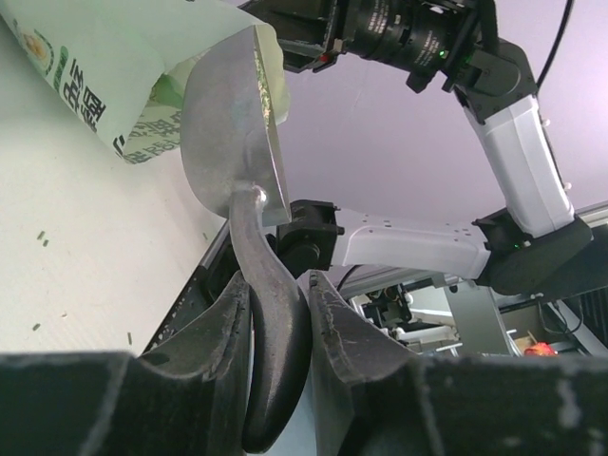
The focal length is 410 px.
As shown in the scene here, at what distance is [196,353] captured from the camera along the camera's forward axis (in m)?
0.074

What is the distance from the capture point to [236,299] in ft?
0.357

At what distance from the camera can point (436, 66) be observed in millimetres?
388

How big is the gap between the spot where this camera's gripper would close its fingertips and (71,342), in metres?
0.192

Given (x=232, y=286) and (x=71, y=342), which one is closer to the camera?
(x=232, y=286)

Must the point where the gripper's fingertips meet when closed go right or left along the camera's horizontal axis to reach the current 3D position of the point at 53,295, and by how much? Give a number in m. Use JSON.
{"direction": "left", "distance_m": 0.157}

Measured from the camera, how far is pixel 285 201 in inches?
6.58

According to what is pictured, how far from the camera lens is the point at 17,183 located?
261mm

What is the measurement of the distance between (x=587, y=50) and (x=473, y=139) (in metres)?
0.217

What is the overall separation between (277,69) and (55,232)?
0.206 metres

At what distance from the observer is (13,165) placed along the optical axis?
262 mm

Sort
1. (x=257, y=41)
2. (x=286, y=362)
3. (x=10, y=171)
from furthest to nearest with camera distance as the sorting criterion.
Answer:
(x=10, y=171)
(x=257, y=41)
(x=286, y=362)

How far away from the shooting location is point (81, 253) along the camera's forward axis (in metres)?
0.296

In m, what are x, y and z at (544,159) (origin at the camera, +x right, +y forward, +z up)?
(0.254, 0.439, 0.073)

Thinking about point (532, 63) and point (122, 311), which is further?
point (532, 63)

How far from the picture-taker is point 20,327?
0.230 meters

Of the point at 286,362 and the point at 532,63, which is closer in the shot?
the point at 286,362

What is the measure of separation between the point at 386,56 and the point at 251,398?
0.348m

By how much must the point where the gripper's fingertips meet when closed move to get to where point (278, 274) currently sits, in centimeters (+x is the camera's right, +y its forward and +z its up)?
(0.0, -1.9, 0.4)

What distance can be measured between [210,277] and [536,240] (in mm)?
384

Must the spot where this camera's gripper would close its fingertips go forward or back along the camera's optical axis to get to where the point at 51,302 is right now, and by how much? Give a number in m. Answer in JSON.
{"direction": "forward", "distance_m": 0.108}

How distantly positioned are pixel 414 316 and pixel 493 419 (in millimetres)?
1520

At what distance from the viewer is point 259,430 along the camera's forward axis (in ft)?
0.322

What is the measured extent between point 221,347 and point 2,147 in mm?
266

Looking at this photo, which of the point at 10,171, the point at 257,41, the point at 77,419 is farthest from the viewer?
the point at 10,171

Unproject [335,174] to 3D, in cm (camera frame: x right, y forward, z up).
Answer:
(6.1, 80.7, 10.6)

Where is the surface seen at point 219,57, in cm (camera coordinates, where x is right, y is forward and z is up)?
(-3.5, 16.6, 7.0)
